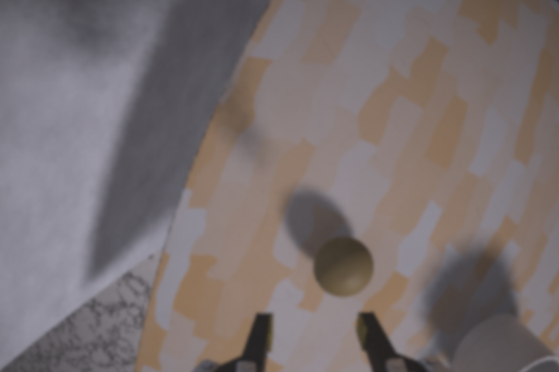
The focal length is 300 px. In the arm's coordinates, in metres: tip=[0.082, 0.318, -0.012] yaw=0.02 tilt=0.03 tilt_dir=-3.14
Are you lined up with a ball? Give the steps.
Ball: pixel (343, 266)
Going straight down, the gripper lands at: (312, 263)
Offset right in the image ≈ 0.018 m
Offset up in the image ≈ 0.014 m
Image right, in the arm's axes = (cos(yaw), sin(yaw)) = (cos(0.02), sin(0.02)) = (1.000, 0.020)
Image up, in the arm's axes = (-sin(yaw), cos(yaw)) = (-0.020, 1.000)
Move = offset right × image right + offset up × image up = 0.018 × (1.000, 0.020) + 0.014 × (-0.020, 1.000) = (0.018, 0.014) m
New position = tip + move = (0.082, 0.318) + (0.018, 0.014) = (0.100, 0.332) m
Length of the move = √(0.018² + 0.014²) = 0.023 m
Lined up (within 0.02 m)? 0.023 ≥ 0.02, so no
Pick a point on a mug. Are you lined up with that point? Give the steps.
Mug: pixel (501, 360)
Going straight down, the gripper lands at: (312, 263)
Offset right in the image ≈ 0.159 m
Offset up in the image ≈ -0.069 m
Image right, in the arm's axes = (cos(yaw), sin(yaw)) = (cos(0.02), sin(0.02)) = (1.000, 0.020)
Image up, in the arm's axes = (-sin(yaw), cos(yaw)) = (-0.020, 1.000)
Move = offset right × image right + offset up × image up = 0.159 × (1.000, 0.020) + (-0.069) × (-0.020, 1.000) = (0.160, -0.066) m
New position = tip + move = (0.082, 0.318) + (0.160, -0.066) = (0.242, 0.252) m
Length of the move = √(0.160² + (-0.066)²) = 0.173 m
Lined up (within 0.02 m)? 0.173 ≥ 0.02, so no
